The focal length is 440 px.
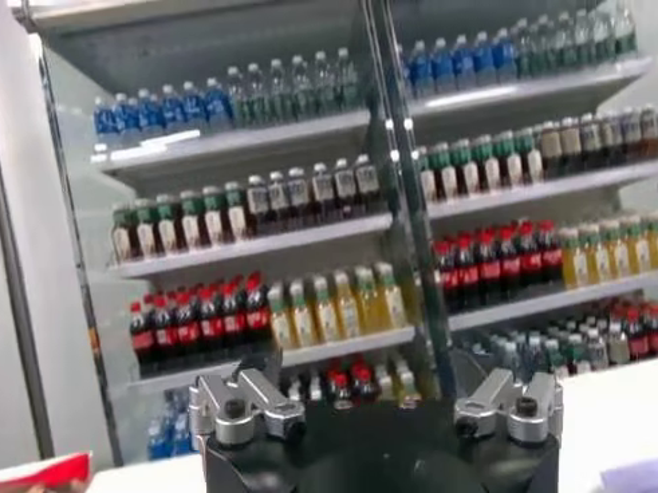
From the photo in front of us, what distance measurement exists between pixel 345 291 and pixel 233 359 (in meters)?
0.396

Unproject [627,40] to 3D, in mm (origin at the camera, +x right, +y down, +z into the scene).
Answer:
(1003, -689, 1455)

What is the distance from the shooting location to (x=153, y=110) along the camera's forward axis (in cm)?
141.4

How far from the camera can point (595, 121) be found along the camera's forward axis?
1.429 m

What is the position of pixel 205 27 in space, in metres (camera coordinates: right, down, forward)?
(-0.389, -0.691, 1.408)

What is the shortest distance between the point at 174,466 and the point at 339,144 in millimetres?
1190

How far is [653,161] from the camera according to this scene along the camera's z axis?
1.451m

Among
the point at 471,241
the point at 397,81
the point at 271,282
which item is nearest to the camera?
the point at 397,81

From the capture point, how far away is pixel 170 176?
156.0 centimetres

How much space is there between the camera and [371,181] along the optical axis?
139.9 centimetres

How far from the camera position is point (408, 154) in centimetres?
127.2

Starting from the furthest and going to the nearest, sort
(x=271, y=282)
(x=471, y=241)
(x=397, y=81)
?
(x=271, y=282) > (x=471, y=241) > (x=397, y=81)

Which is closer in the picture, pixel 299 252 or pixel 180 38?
pixel 180 38

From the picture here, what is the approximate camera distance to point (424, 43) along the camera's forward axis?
147.3 cm

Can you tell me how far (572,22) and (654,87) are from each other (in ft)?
1.148

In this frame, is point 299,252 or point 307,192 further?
point 299,252

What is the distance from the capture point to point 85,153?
135.3 centimetres

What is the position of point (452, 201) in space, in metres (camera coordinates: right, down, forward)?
(0.393, -0.142, 1.398)

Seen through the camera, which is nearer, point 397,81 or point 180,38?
point 397,81

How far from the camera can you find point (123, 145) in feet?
4.591

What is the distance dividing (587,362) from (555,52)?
1.013 meters

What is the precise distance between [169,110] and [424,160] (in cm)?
82.4

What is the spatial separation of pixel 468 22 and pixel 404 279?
990 millimetres
